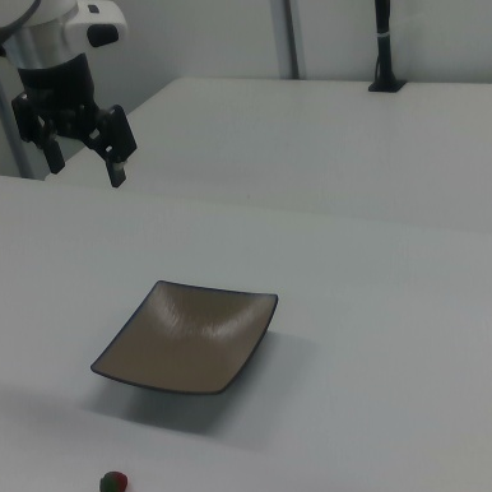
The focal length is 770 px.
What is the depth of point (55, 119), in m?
0.882
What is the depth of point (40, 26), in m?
0.773
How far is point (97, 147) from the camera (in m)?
0.880
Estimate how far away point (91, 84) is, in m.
0.857
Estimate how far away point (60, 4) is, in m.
0.777
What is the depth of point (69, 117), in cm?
87.4
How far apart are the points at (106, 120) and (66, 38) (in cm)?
9.7
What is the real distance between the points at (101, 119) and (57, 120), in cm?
6.6
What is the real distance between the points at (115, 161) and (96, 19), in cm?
16.5
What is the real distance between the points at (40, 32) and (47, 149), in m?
0.190
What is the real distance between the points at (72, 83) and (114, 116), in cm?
5.7
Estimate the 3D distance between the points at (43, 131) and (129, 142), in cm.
10.5
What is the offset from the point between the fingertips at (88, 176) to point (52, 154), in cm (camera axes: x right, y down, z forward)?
-4.4, -2.6, 0.0
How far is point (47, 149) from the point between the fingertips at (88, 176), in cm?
5.8
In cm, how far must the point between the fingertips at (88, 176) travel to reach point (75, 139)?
6.4
